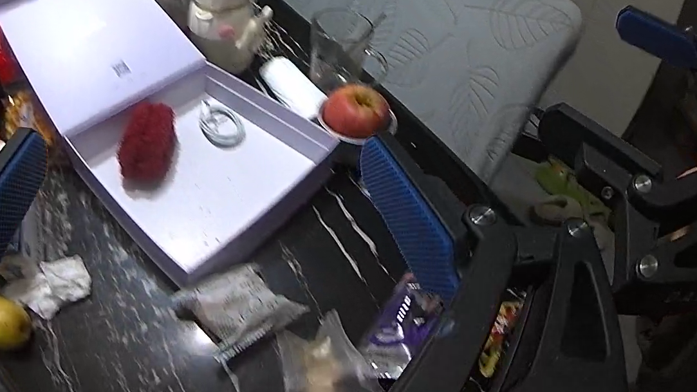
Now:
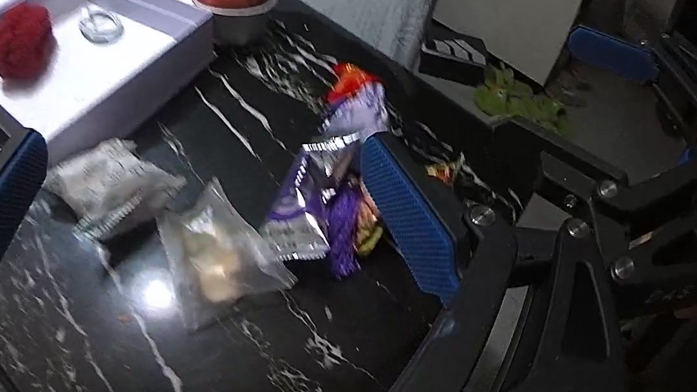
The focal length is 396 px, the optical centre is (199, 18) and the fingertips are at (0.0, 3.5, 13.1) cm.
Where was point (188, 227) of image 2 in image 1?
[310, 352]
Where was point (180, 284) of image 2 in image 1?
[291, 390]
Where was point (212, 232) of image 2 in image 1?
[327, 357]
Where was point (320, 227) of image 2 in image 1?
[410, 352]
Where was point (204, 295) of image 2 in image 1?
out of view
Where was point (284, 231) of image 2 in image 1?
[381, 353]
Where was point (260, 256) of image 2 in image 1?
[360, 373]
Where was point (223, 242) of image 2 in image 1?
[335, 364]
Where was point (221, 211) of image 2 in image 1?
[337, 340]
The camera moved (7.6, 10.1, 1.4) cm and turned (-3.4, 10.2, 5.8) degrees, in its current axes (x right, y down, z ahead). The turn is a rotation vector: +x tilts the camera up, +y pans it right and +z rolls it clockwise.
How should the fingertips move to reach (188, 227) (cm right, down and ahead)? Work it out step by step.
Same point in image 1: (310, 352)
Lens distortion: too large to triangulate
Estimated depth ≈ 23.2 cm
Right of the camera ≈ -0.7 cm
Down from the camera ≈ 13.6 cm
Offset = (right, down, depth) - fingertips = (-0.7, 13.6, 23.2) - (0.0, 3.5, 13.1) = (-0.7, 10.1, 10.1) cm
Would closing now pinch that exact spot? no
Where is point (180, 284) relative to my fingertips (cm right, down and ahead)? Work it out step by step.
Same point in image 1: (291, 390)
Lens distortion: too large to triangulate
Estimated depth ≈ 22.1 cm
Right of the camera ≈ -1.3 cm
Down from the camera ≈ 17.8 cm
Offset = (right, down, depth) - fingertips = (-1.3, 17.8, 22.1) - (0.0, 3.5, 13.1) = (-1.3, 14.3, 9.0) cm
Would closing now pinch that exact spot? no
